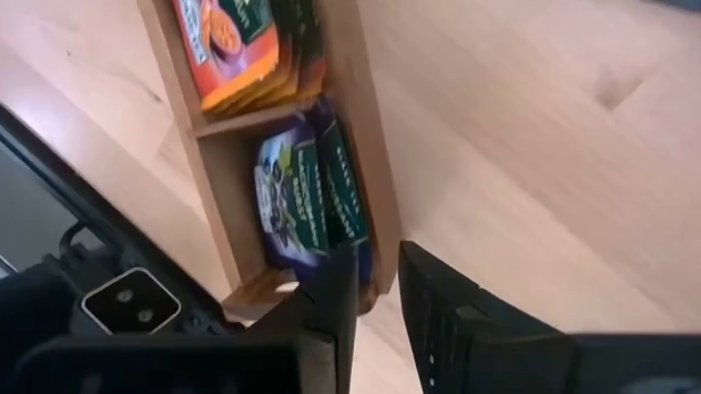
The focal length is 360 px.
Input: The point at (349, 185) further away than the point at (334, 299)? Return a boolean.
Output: true
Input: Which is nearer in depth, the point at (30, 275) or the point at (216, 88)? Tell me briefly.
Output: The nearer one is the point at (216, 88).
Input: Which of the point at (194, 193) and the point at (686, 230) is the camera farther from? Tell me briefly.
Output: The point at (194, 193).
